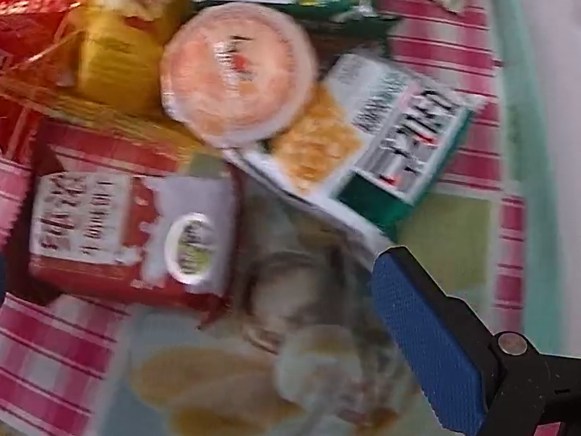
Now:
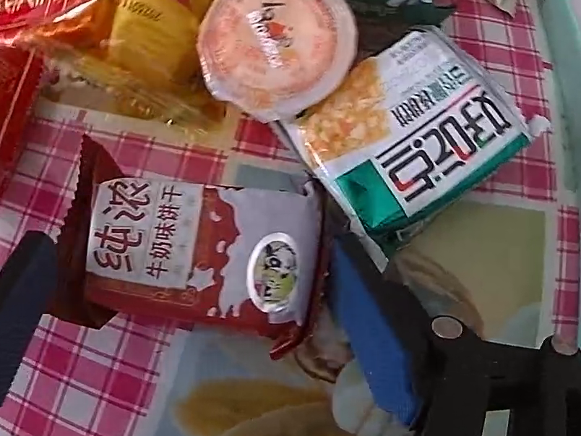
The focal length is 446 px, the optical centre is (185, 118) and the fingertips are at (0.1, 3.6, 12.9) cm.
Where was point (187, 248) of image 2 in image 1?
[116, 229]
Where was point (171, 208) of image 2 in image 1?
[102, 195]
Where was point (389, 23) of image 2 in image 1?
[339, 38]
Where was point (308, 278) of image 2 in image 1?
[224, 253]
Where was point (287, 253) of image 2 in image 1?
[204, 231]
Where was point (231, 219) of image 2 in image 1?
[152, 202]
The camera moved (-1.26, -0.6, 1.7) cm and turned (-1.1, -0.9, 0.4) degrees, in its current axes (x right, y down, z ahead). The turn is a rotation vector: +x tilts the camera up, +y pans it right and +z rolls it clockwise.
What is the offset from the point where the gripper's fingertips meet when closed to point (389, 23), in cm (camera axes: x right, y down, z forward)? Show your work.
Same point in image 1: (339, 38)
Lens distortion: too large to triangulate
Depth ≈ 13.7 cm
Right of the camera ≈ 6.9 cm
Down from the camera ≈ -3.2 cm
From the fingertips = (right, down, depth) - fingertips = (6.9, -3.2, 13.7) - (0.1, 3.6, 12.9) = (6.8, -6.8, 0.8) cm
Would closing now pinch that exact spot? no
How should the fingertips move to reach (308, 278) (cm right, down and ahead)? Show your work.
Same point in image 1: (224, 253)
Lens distortion: too large to triangulate
Depth ≈ 10.9 cm
Right of the camera ≈ 3.2 cm
Down from the camera ≈ 4.2 cm
From the fingertips = (right, down, depth) - fingertips = (3.2, 4.2, 10.9) - (0.1, 3.6, 12.9) = (3.1, 0.6, -2.0) cm
Would closing now pinch that exact spot? maybe
